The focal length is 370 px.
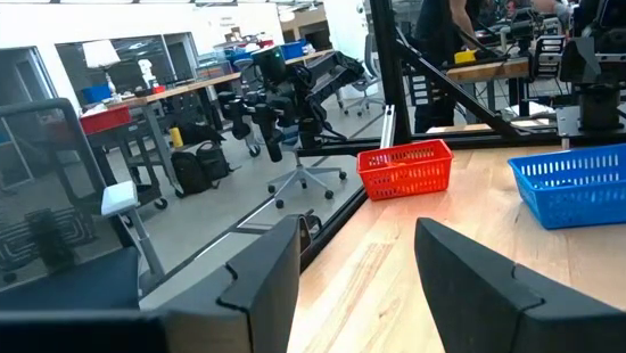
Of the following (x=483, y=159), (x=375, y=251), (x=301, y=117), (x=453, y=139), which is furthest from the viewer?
(x=301, y=117)

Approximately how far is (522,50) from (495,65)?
19.9 centimetres

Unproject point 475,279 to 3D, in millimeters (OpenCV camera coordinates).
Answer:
(31, 20, 69)

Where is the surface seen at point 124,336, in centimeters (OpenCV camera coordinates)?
(-1.8, 1.5, 3.5)

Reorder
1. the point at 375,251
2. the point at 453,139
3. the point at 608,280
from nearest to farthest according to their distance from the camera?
the point at 608,280 < the point at 375,251 < the point at 453,139

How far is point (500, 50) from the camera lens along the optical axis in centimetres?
189.4

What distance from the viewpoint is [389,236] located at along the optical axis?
1.563 feet

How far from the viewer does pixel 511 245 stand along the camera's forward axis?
409mm

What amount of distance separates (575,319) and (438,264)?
0.135 ft

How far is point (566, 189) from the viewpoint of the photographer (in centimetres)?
39.2

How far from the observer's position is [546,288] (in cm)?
6.2

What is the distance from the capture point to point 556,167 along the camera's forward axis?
19.33 inches

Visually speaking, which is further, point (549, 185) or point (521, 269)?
point (549, 185)

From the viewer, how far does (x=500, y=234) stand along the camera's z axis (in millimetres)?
435

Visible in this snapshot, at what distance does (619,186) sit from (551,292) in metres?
0.42

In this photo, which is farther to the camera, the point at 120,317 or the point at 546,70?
the point at 546,70

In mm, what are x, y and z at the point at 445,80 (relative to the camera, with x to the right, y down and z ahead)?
(264, -192, 722)

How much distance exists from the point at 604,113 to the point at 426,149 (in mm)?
303

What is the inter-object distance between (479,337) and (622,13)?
590mm

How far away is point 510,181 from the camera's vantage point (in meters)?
0.56

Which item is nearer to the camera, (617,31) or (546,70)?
(617,31)

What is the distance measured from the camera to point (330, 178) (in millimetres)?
3157

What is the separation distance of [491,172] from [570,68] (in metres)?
0.19
